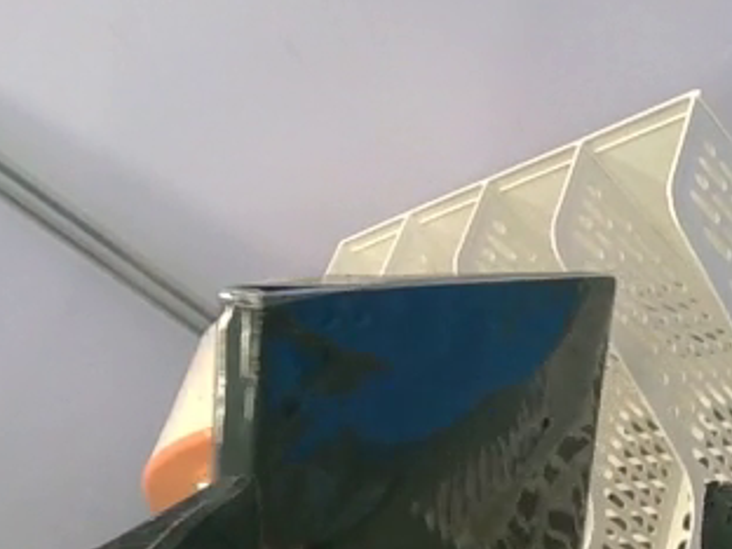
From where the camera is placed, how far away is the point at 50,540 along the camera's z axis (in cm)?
91.5

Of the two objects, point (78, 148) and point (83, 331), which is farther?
point (83, 331)

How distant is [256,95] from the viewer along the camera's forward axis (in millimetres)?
803

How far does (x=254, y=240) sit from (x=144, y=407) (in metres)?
0.225

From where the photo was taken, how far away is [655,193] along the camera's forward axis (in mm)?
551

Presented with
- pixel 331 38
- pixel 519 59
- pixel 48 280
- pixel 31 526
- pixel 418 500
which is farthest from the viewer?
pixel 48 280

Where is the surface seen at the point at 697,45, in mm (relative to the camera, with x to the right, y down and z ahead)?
(224, -155, 617)

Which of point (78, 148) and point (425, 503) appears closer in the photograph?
point (425, 503)

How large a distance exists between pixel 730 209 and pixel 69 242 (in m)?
0.739

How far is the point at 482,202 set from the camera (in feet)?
1.975

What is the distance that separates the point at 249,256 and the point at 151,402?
19.6cm

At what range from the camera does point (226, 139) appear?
86.1 cm

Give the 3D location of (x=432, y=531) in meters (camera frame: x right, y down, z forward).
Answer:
(0.027, 0.106, 0.370)

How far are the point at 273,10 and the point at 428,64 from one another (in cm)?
12.2

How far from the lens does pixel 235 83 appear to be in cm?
80.3

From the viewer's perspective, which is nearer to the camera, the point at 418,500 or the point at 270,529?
the point at 270,529

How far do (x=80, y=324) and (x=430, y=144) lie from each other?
44.9 cm

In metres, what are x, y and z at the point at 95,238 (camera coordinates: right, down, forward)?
(-0.283, -0.035, 1.029)

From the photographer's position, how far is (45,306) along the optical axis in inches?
39.02

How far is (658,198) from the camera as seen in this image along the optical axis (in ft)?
1.816

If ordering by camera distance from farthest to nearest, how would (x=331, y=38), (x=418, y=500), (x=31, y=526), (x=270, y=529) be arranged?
1. (x=31, y=526)
2. (x=331, y=38)
3. (x=418, y=500)
4. (x=270, y=529)

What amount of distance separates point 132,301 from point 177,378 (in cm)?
9.7

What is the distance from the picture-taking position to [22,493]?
0.915 metres
